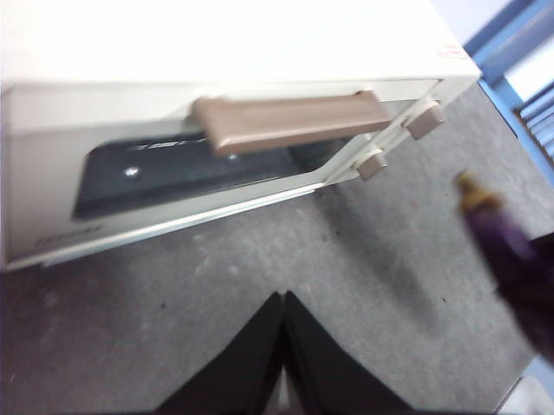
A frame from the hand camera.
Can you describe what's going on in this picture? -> A white oven-like unit with a dark window, a brownish handle and two knobs stands on a speckled grey surface. On the right there is a blurry purple object with a yellowish tip, and a dark pointed shape rises from the bottom edge. Bits of blue show in the right-hand corners.
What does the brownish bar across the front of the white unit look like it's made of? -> Wood, or something wood-like
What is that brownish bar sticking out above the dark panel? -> It looks like the handle for the door of the white unit.
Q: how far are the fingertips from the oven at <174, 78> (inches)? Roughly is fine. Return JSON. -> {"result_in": 4}
